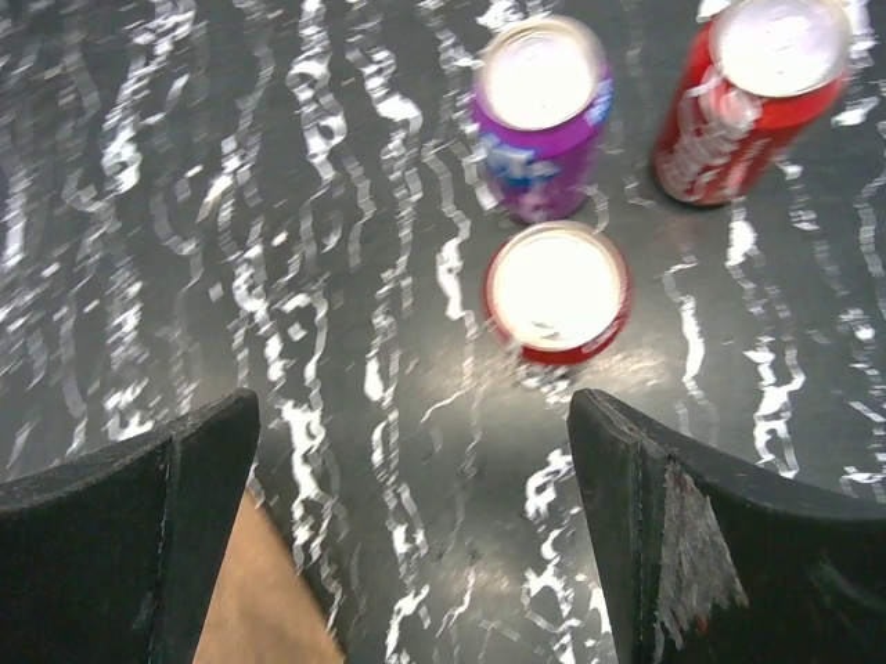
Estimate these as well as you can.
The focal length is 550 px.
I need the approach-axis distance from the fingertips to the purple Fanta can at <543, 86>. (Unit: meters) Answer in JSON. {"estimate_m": 0.156}
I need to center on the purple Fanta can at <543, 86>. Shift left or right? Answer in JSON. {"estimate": "right"}
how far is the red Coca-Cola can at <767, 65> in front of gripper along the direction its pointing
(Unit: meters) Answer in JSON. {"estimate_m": 0.144}
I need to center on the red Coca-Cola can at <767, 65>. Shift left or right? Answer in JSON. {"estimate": "right"}
